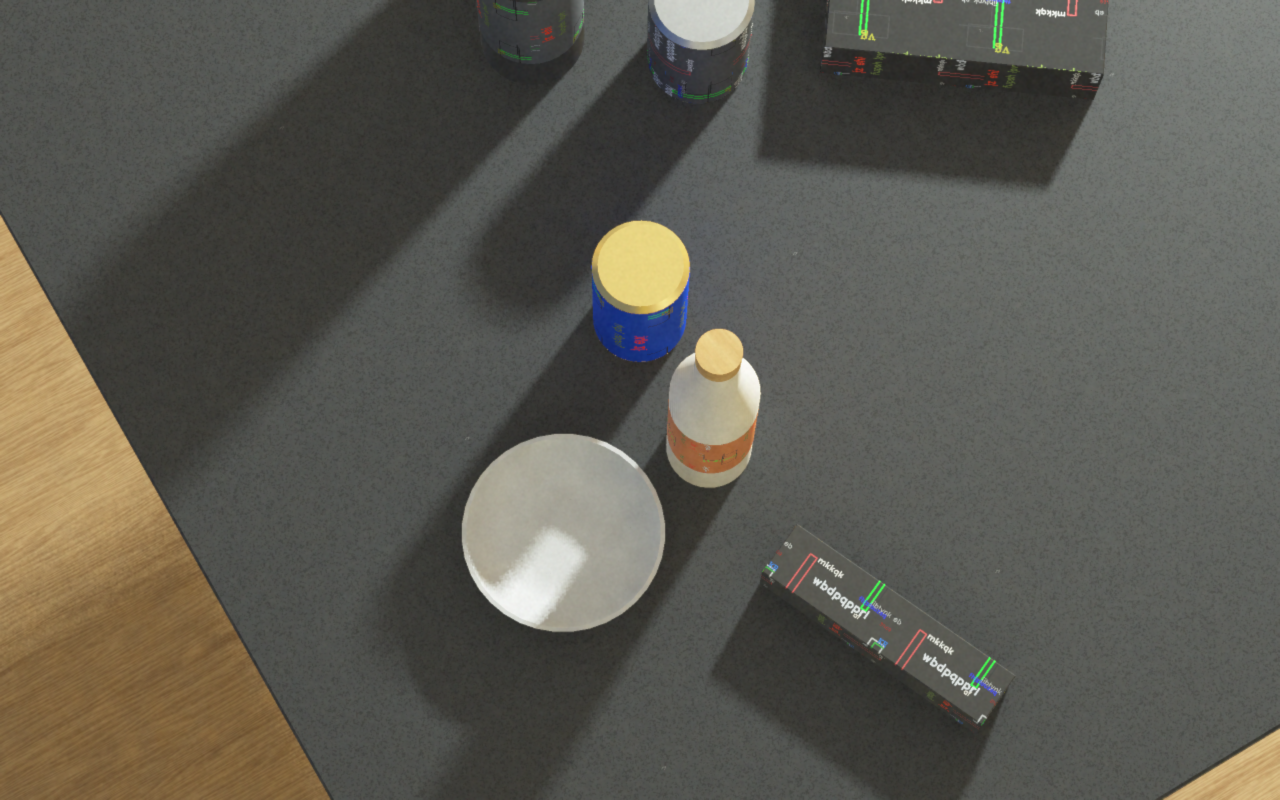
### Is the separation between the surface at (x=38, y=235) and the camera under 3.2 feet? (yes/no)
No.

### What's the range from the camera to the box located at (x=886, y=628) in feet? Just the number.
6.8

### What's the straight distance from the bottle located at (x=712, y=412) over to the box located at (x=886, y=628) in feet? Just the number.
0.7

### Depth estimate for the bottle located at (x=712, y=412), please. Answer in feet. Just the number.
6.5

